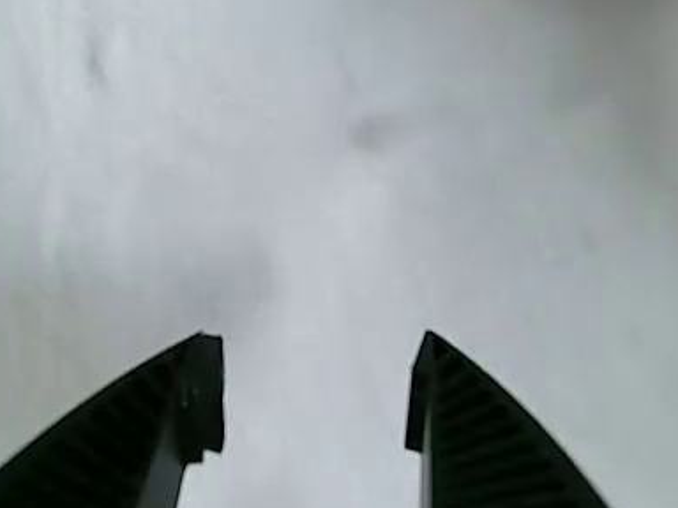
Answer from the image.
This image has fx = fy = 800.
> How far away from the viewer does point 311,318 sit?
188 millimetres, roughly.
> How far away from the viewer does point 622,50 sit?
187 millimetres, roughly.
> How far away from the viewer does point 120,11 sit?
203 millimetres, roughly.
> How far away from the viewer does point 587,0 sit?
189 millimetres, roughly.
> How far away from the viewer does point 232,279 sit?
191 millimetres, roughly.
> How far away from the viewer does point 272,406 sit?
187 millimetres, roughly.
